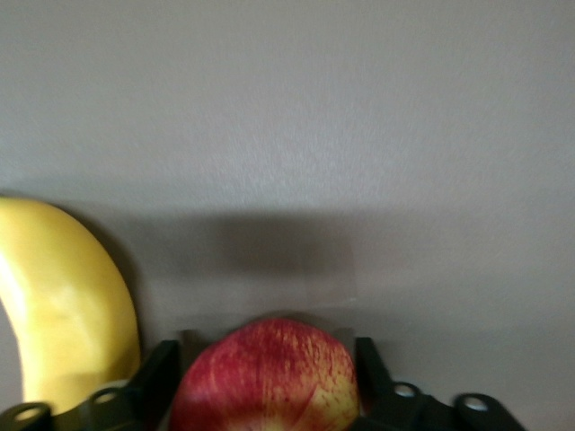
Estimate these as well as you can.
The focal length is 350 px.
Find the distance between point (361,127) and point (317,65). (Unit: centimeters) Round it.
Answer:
3 cm
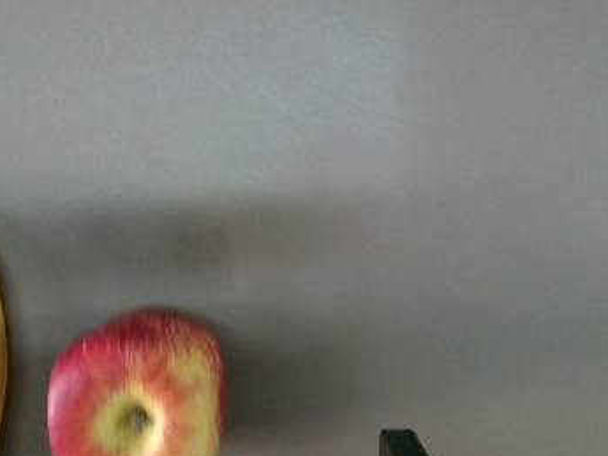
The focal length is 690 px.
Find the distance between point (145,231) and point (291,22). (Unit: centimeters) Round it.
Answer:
11 cm
